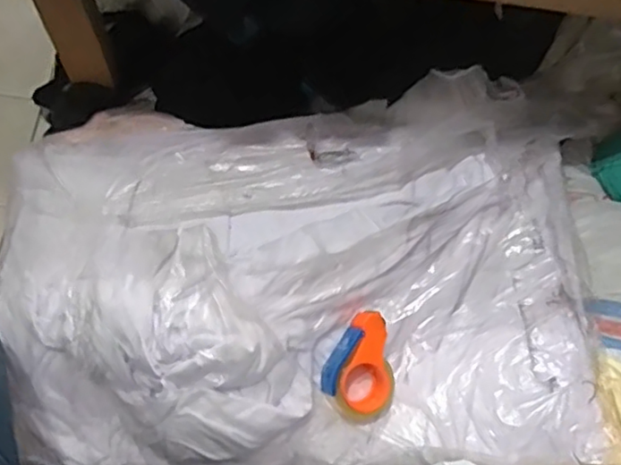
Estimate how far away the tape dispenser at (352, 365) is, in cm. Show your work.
Edge pixels: (361, 311), (361, 421)
Physical size ≈ 17.8 cm
Apparent size = 421 − 311 = 110 px
Focal length ≈ 610 px
Depth = focal length × physical size / apparent size = 610 × 17.8 / 110 = 98.7 cm
